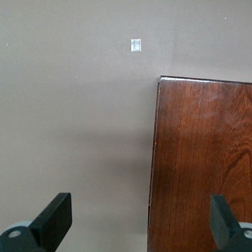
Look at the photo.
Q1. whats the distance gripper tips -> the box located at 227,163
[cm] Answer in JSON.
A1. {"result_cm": 27.5}

